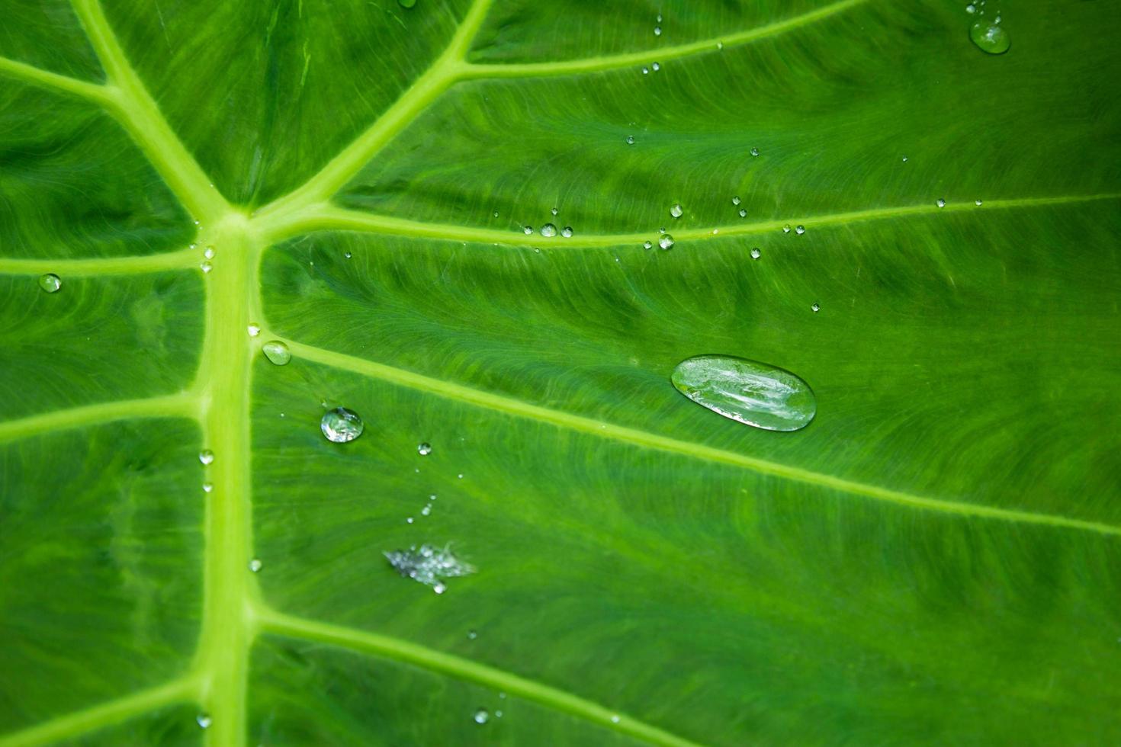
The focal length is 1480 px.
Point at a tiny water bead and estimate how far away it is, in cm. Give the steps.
Location: (746, 391)
Endpoints: (674, 371), (816, 411)
Span in the image = sqrt((816 - 674)^2 + (411 - 371)^2) = 148 px
Actual span ≈ 2.2 cm
Distance = focal length * actual span / span in the image = 1480 * 2.2 / 148 = 22.0 cm
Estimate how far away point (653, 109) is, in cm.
23.2
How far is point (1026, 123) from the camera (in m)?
0.230
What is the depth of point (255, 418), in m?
0.211
